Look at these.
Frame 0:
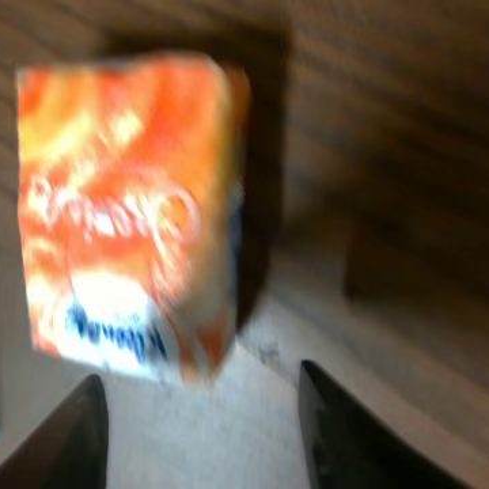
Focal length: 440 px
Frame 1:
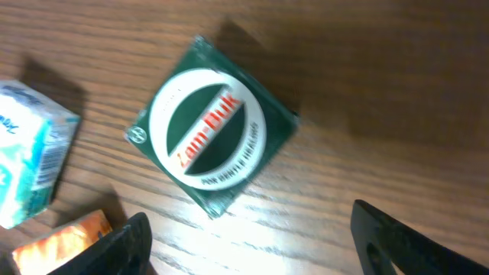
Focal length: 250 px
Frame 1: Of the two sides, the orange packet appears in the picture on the left.
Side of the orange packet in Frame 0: left.
